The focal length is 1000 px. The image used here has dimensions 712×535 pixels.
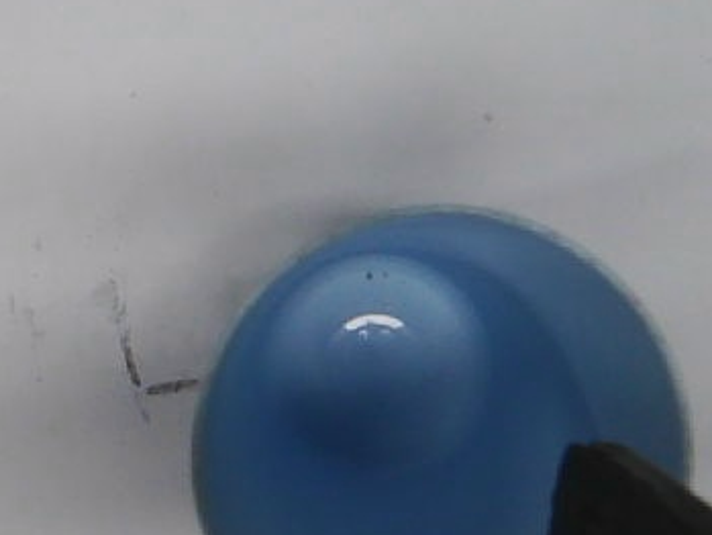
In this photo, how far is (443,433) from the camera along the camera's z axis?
23.5cm

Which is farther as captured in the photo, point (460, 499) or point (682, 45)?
point (682, 45)

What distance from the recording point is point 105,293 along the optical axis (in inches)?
9.01

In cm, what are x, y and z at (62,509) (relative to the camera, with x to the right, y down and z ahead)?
(-6.9, 5.7, 23.0)

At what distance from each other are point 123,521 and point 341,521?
56 millimetres

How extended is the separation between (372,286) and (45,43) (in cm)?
9.4

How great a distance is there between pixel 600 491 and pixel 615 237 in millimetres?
143

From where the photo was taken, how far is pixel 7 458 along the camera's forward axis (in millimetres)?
228

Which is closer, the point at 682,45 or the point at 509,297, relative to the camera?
the point at 509,297

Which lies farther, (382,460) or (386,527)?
(382,460)

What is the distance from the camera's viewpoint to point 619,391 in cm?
20.5

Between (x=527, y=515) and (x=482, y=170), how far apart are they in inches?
3.13

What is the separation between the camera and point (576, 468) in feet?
0.370

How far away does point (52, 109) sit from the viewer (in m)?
0.225

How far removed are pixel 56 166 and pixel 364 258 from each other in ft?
0.244

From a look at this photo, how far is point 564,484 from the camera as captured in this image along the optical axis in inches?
4.55

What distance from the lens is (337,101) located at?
233mm

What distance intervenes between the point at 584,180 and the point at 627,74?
26 millimetres

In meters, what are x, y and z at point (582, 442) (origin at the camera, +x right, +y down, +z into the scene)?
(0.044, 0.034, 0.203)

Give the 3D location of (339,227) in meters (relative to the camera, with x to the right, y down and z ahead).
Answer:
(-0.004, -0.009, 0.235)

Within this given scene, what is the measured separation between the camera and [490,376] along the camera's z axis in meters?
0.232
